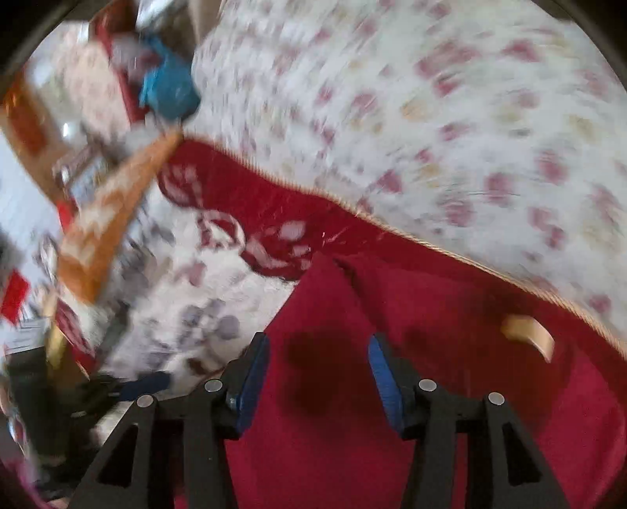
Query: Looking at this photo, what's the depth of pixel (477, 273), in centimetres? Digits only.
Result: 17.0
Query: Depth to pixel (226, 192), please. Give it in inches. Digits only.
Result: 14.2
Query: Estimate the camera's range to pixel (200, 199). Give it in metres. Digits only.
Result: 0.360
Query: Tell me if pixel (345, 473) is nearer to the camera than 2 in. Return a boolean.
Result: False
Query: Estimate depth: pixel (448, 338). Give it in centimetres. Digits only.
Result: 14.2
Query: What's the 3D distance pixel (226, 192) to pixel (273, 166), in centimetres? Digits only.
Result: 8.9
